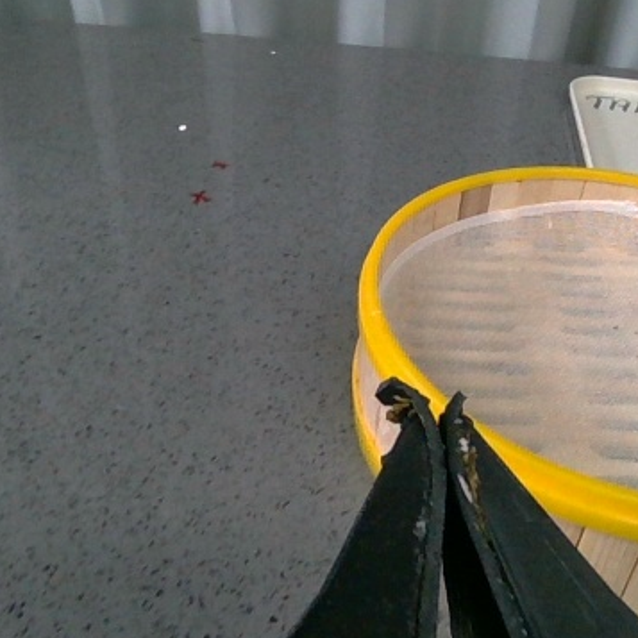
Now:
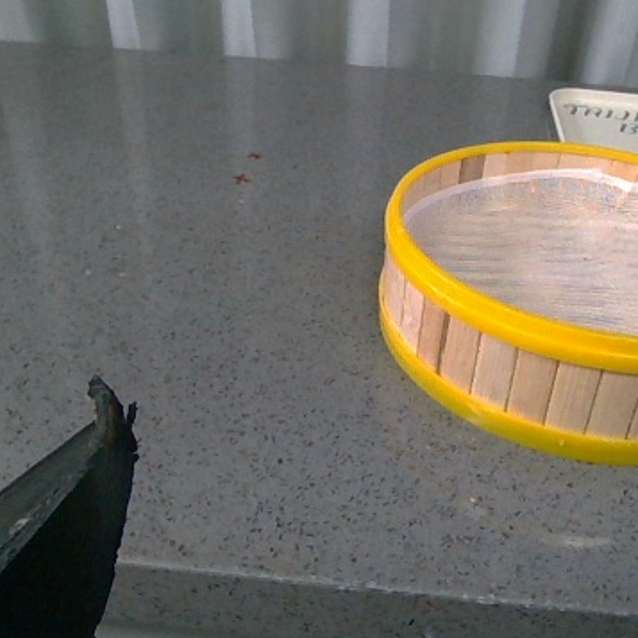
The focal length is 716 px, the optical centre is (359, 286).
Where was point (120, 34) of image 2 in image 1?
[81, 7]
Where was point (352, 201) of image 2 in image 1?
[331, 227]
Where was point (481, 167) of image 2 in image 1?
[487, 199]
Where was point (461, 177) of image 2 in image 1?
[462, 213]
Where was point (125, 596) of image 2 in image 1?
out of view
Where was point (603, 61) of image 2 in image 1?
[631, 41]
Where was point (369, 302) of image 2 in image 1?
[341, 379]
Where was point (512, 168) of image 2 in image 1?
[524, 200]
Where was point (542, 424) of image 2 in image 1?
hidden
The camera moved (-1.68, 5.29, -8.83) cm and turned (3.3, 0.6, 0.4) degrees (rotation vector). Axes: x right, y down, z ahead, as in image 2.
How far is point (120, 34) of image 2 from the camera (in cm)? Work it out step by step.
Same point in image 1: (81, 7)
Lens distortion: small
Corrected for the turn = (81, 7) rotated by (-3.3, -0.6, -0.4) degrees = (76, 54)
Disparity in x = 76 − 120 = -44 px
Pixels from centre = 76 − 359 = -283 px
Depth = (focal length × move right − pixels from centre × move ahead) / disparity = (716 × (-1.68) − (-283) × (-8.83)) / (-44) = (-1202.88 − 2498.89) / (-44) = -3701.77 / (-44) = 84.1 cm
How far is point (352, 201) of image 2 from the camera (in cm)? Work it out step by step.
Same point in image 1: (331, 227)
Lens distortion: small
Corrected for the turn = (331, 227) rotated by (-3.3, -0.6, -0.4) degrees = (323, 269)
Disparity in y = 269 − 201 = 68 px
Pixels from centre = 269 − 286 = -17 px
Depth = (focal length × move down − pixels from centre × move ahead) / disparity = (716 × 5.29 − (-17) × (-8.83)) / 68 = (3787.64 − 150.11) / 68 = 3637.53 / 68 = 53.5 cm
